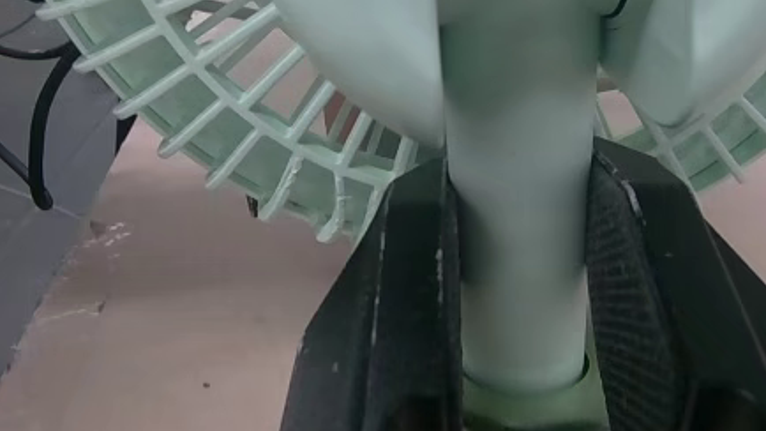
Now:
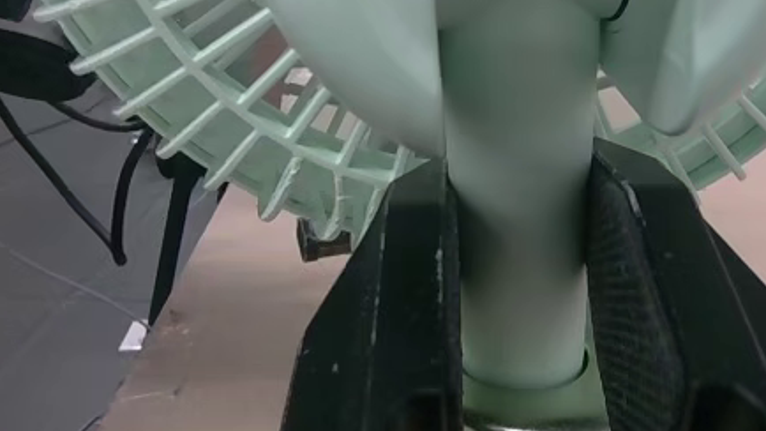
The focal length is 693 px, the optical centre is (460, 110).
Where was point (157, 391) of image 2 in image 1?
[78, 309]
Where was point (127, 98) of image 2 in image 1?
on the gripper
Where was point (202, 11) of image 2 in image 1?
moved
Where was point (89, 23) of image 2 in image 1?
moved
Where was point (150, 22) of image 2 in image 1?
moved
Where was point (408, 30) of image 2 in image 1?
moved
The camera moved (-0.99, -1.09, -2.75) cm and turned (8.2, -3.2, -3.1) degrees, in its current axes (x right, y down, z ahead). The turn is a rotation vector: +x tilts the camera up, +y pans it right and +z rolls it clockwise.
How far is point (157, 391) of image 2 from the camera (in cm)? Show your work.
In image 1: (78, 309)
Lens distortion: small
With the camera's turn undone = (78, 309) rotated by (-8.2, 3.2, 3.1) degrees = (96, 393)
Disparity in x = 96 - 157 = -61 px
Pixels from centre = 96 - 460 = -364 px
Depth = (focal length * move right - pixels from centre * move ahead) / disparity = (693 * (-0.99) - (-364) * (-2.75)) / (-61) = (-686.07 - 1001) / (-61) = -1687.07 / (-61) = 27.7 cm
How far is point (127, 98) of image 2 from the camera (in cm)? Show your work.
In image 1: it moves with the camera, so can't triangulate
Depth by eye: about 9.8 cm
